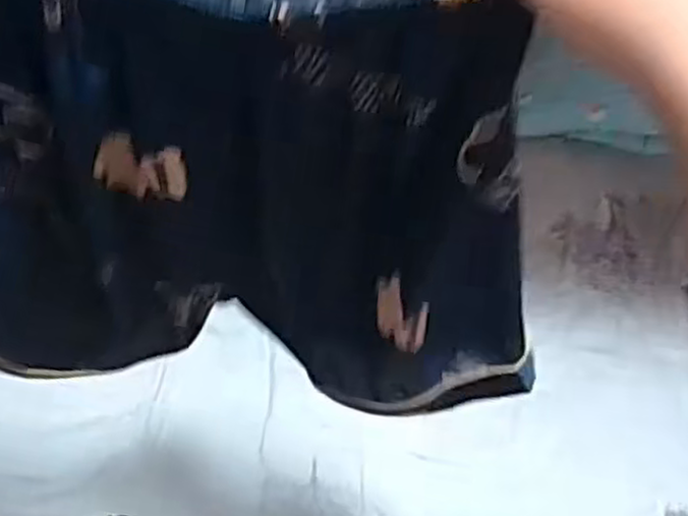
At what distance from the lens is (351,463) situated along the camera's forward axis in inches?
46.27

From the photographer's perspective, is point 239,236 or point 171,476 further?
point 171,476

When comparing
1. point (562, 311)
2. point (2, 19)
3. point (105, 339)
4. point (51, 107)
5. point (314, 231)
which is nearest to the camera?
point (2, 19)

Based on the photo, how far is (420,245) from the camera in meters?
0.550

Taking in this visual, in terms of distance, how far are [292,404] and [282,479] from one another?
110 millimetres

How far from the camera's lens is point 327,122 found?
428 millimetres

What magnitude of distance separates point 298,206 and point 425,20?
164 millimetres

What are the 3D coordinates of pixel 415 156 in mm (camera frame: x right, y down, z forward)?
(41, -63, 463)

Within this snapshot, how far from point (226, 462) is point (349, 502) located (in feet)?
0.624

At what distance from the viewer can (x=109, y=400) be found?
46.46 inches

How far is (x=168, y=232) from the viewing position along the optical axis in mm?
515

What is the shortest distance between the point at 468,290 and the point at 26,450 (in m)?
0.860

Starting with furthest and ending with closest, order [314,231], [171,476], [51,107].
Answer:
1. [171,476]
2. [314,231]
3. [51,107]

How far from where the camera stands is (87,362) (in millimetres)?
644

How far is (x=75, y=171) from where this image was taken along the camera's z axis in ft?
1.446

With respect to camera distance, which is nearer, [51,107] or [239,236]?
[51,107]

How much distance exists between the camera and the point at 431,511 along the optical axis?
1202 mm

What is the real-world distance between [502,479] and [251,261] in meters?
0.812

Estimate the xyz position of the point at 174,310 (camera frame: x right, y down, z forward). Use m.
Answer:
(-0.147, 0.045, 0.637)

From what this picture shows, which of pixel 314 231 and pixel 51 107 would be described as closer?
pixel 51 107

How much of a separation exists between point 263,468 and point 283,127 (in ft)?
2.777

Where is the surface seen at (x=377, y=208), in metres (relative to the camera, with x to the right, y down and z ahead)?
(0.020, -0.034, 0.505)

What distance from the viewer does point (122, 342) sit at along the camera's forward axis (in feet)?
2.124
